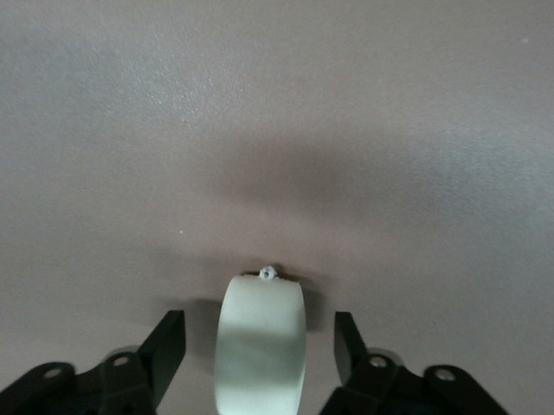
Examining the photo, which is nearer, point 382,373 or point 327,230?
point 382,373

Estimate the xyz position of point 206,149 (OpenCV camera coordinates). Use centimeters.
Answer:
(-3.2, -2.7, 14.5)

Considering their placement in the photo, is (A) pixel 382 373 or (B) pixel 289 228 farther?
(B) pixel 289 228

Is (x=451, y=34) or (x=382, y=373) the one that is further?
(x=451, y=34)

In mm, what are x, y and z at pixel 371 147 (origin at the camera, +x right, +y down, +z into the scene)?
(40, -28, 144)

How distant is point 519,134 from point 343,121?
7.6cm

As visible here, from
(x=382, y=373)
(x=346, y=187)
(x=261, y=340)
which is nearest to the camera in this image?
(x=382, y=373)

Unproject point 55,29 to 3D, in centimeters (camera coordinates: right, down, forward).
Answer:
(-9.0, -7.3, 13.4)

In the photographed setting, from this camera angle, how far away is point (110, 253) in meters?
0.16

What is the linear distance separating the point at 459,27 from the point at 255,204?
11.0 centimetres

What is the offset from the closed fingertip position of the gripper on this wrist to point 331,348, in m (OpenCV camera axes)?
(0.037, 0.007, 0.003)

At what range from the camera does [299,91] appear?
0.14 meters

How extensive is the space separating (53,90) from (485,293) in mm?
215

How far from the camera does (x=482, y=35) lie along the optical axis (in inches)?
5.27

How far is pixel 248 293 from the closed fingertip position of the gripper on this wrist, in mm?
37

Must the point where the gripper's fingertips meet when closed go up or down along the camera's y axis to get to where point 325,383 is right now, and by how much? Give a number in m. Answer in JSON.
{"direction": "down", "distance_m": 0.027}

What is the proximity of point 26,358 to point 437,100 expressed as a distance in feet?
0.76

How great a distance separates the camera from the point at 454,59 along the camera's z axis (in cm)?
13.6

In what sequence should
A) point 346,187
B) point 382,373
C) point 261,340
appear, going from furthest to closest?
point 346,187, point 261,340, point 382,373

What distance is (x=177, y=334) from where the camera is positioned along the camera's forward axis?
14.5 centimetres

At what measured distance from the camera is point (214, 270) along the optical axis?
158 millimetres

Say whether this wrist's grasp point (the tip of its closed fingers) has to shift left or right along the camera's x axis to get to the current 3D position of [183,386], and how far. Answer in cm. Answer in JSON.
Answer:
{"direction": "left", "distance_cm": 4.0}

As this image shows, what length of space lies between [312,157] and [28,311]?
157 millimetres

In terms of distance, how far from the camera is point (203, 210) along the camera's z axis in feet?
0.50

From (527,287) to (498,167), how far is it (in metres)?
0.06

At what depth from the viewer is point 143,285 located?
0.526 feet

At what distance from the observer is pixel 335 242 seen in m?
0.15
